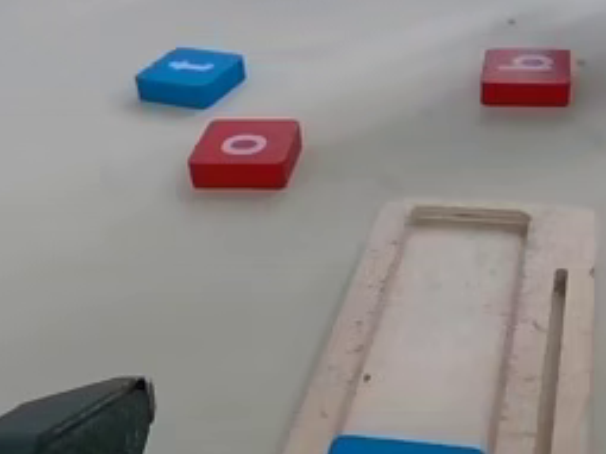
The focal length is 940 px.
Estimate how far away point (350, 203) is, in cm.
28.6
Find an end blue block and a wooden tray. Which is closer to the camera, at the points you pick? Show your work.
End blue block: pixel (191, 79), depth ≈ 34.7 cm
Wooden tray: pixel (464, 329), depth ≈ 22.7 cm
Compare the depths: 22.7 < 34.7
Closer: wooden tray
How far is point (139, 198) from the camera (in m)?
0.293
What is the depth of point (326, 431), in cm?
19.9
